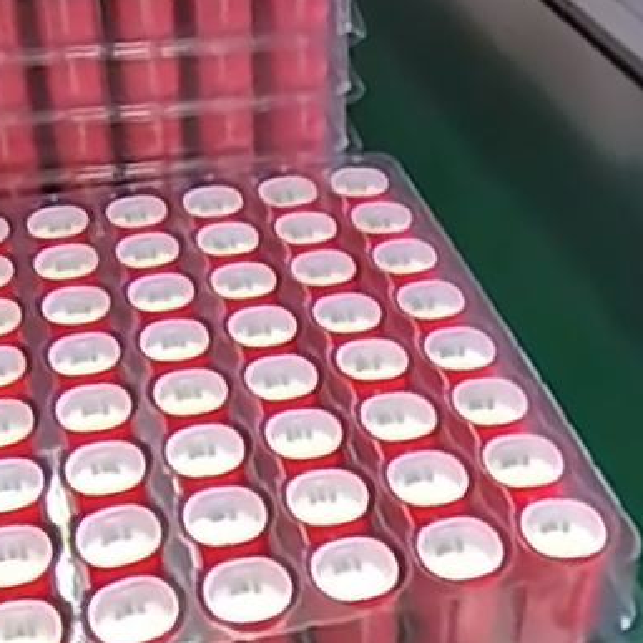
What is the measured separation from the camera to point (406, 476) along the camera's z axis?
0.498 metres

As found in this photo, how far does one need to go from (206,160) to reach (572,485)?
0.278 m

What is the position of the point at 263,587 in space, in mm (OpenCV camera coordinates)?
(-21, 96, 456)

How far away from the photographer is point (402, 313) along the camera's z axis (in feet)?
1.839

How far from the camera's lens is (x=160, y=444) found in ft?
1.604

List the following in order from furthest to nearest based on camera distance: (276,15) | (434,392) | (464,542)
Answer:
(276,15), (434,392), (464,542)

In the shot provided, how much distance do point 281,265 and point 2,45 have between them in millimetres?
175

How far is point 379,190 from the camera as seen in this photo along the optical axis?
63.5cm

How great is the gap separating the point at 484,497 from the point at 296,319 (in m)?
0.128

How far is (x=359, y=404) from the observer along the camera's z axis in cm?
50.9

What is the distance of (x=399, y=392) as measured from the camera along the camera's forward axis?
52.1cm

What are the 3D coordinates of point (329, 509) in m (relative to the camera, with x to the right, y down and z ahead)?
(0.003, 0.072, 0.485)

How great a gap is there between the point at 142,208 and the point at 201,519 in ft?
0.674

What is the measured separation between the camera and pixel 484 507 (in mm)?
474

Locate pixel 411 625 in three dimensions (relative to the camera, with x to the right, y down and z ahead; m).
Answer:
(0.032, 0.109, 0.458)

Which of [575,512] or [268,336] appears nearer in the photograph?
[575,512]

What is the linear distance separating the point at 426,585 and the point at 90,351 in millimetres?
188

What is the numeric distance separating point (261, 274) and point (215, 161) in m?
0.100

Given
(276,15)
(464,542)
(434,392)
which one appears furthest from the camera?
(276,15)

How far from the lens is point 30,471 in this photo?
1.591 ft

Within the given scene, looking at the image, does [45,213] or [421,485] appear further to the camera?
[45,213]

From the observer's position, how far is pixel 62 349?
53.9cm

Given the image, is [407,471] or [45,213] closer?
[407,471]
